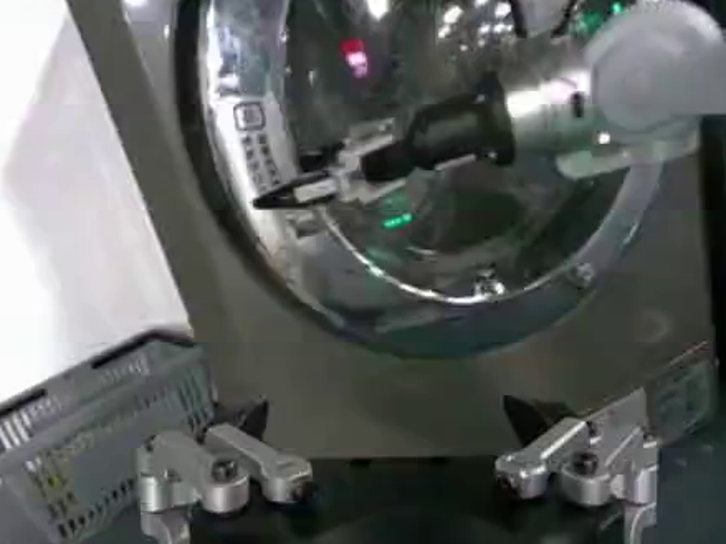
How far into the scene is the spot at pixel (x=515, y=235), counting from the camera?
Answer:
666mm, roughly.
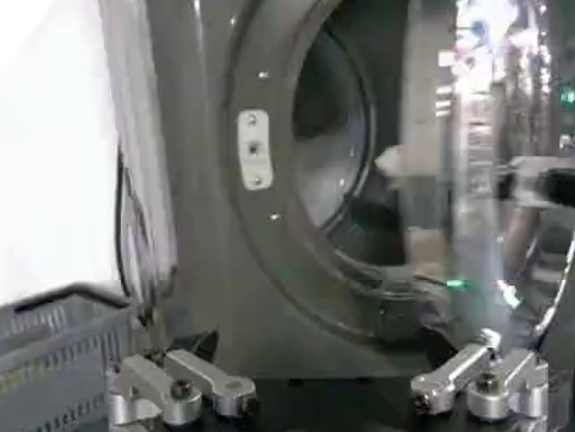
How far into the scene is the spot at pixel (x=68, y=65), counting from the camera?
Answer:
1248mm, roughly.
